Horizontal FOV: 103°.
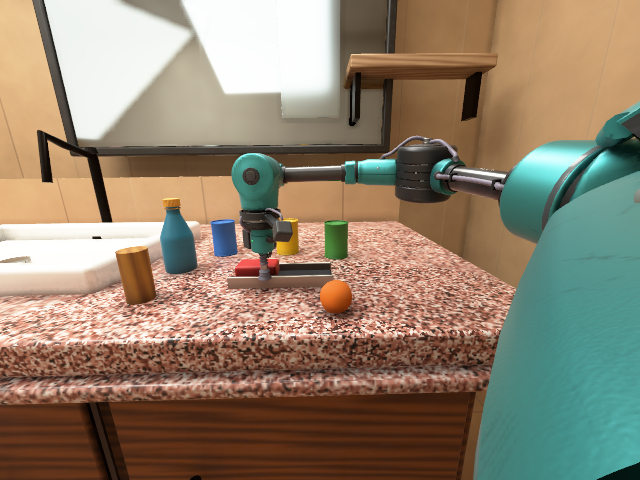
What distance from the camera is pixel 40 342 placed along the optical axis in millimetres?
331

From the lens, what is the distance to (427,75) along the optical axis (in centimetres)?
111.6

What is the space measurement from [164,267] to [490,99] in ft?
5.418

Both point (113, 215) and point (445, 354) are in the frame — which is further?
point (113, 215)

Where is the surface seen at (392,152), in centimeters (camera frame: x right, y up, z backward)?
(12.3, 14.8, -42.7)

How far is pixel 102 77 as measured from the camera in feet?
3.712

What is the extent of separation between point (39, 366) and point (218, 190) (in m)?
0.841

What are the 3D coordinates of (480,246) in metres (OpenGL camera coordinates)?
(0.899, -0.036, -1.416)

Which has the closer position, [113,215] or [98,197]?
[98,197]

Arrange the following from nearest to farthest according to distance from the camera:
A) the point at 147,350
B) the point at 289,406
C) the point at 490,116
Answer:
the point at 147,350 < the point at 289,406 < the point at 490,116

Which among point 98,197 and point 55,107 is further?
point 55,107

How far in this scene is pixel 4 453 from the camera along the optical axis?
41.0 cm

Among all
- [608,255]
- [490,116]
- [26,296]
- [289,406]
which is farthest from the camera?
[490,116]

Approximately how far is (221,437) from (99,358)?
0.224 meters

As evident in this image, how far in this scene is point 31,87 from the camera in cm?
130.4

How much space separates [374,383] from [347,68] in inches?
48.19

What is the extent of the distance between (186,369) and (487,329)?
0.413 m

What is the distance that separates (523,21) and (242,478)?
6.004ft

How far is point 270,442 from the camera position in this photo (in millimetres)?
416

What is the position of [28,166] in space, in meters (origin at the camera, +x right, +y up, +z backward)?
(-1.615, 0.407, -1.400)

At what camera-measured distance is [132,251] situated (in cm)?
41.2

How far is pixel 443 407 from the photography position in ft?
1.330

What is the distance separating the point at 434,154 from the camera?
373 millimetres
